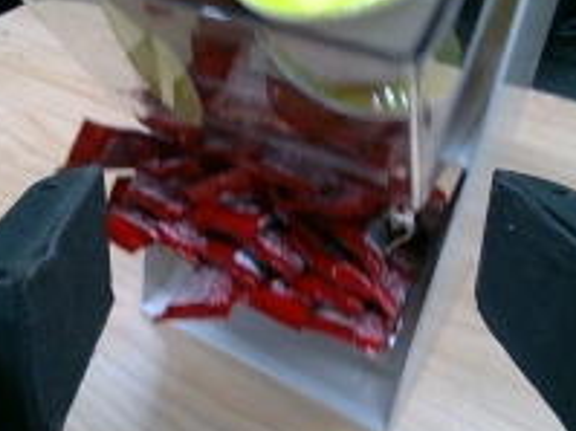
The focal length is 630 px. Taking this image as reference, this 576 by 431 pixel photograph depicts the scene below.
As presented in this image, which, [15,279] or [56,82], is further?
[56,82]

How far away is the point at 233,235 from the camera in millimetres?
226

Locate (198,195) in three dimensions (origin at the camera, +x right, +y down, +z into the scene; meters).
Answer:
(-0.033, -0.008, 0.228)

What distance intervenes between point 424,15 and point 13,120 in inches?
15.58

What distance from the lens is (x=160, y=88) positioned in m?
0.186

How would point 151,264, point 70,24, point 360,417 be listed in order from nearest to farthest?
point 70,24, point 360,417, point 151,264

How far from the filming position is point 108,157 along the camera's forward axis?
22.3cm

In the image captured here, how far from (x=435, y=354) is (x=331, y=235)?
0.395ft

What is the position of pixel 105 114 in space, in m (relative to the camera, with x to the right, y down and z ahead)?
(-0.135, -0.075, 0.452)

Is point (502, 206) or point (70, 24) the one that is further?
point (70, 24)

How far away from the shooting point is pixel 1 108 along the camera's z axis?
1.492 feet

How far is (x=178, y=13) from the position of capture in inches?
5.52

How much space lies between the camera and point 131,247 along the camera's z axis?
0.234 meters

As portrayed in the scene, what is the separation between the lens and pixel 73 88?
478mm

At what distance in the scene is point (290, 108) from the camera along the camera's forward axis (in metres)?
0.156

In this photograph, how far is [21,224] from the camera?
0.267 feet

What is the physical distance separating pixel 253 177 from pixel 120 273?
0.156 m

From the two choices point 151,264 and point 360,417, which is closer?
point 360,417

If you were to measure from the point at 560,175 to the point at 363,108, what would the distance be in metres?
0.319

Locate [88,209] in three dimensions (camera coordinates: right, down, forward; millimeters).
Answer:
(-30, -1, 92)

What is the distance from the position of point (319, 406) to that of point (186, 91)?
0.170 metres

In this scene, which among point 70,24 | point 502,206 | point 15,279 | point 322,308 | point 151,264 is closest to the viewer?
point 15,279

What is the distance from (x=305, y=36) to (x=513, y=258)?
5.8 cm
